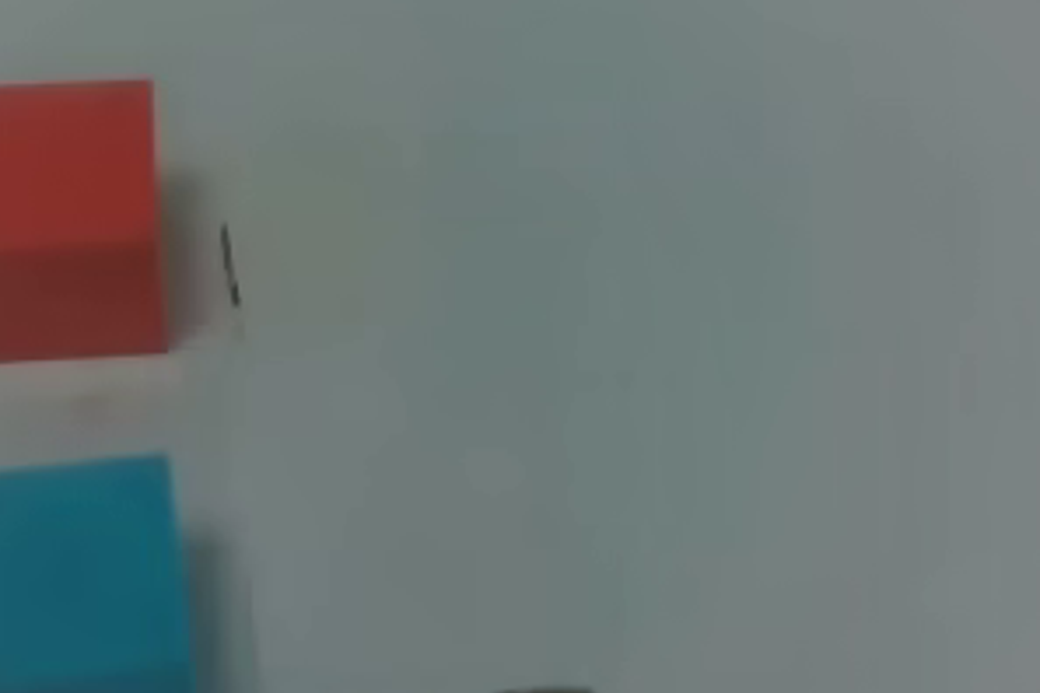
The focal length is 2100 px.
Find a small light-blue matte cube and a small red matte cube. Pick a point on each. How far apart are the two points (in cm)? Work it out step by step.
Small light-blue matte cube: pixel (57, 558), depth ≈ 35.2 cm
Small red matte cube: pixel (50, 201), depth ≈ 39.3 cm
Difference across the image ≈ 6.2 cm
Depth difference = 39.3 - 35.2 = 4.1 cm
Straight-line distance = √(difference across the image² + depth difference²) = √(6.2² + 4.1²) = 7.4 cm
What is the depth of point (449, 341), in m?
0.423
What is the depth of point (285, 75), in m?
0.468
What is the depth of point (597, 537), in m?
0.395
